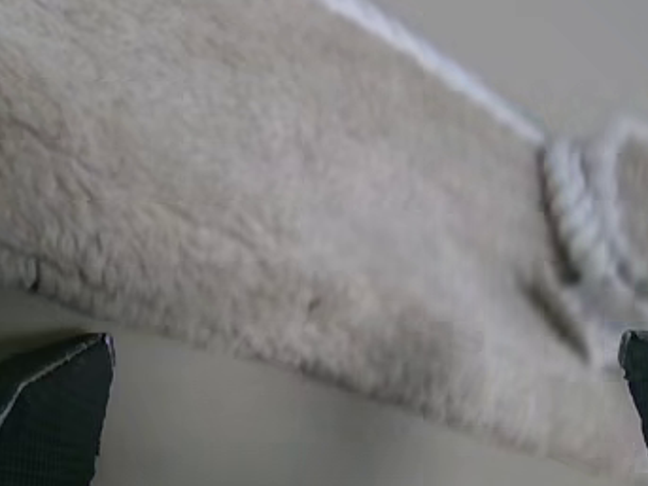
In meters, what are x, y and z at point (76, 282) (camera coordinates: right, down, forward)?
(-0.033, 0.005, 0.097)

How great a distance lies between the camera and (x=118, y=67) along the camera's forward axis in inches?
4.40

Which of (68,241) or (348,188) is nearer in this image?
(68,241)

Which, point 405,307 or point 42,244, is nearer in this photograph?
point 42,244

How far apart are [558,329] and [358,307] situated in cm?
6.9

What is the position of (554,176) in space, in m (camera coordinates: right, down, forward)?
(0.062, -0.017, 0.203)

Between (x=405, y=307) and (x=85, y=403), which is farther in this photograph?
(x=405, y=307)

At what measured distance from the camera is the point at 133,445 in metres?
0.098

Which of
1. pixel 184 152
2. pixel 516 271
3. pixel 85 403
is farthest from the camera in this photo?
pixel 516 271

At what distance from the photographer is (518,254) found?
0.594 feet

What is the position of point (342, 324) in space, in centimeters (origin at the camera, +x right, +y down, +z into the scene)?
(0.3, 1.4, 12.7)

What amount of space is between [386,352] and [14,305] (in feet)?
0.213

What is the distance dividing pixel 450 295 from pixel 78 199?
8.0cm

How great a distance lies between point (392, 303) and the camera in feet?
0.443

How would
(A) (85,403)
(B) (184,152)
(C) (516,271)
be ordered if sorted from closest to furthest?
1. (A) (85,403)
2. (B) (184,152)
3. (C) (516,271)

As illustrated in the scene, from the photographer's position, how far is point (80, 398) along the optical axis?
0.084 metres

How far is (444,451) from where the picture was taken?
0.456ft

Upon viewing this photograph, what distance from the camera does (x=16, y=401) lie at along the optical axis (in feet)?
0.229

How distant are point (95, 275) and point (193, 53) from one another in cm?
4.6

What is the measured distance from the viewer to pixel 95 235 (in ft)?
0.323

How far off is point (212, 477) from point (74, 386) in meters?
0.030

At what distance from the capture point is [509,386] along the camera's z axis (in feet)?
0.497
